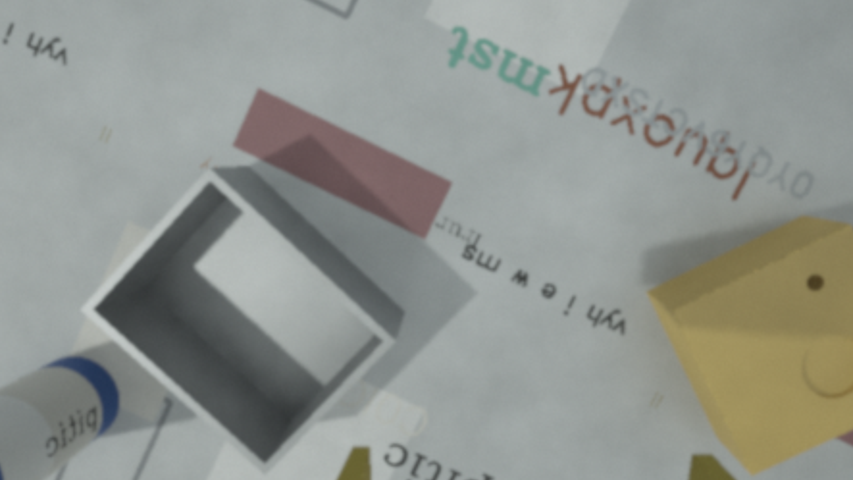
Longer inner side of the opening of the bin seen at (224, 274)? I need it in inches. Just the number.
3.8
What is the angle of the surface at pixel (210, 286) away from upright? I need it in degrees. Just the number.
90
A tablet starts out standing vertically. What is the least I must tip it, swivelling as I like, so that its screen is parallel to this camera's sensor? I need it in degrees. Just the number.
81
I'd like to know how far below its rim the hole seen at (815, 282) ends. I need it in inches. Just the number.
0.4
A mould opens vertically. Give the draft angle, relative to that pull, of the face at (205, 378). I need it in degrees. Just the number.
0
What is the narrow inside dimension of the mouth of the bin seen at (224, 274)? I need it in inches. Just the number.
2.9
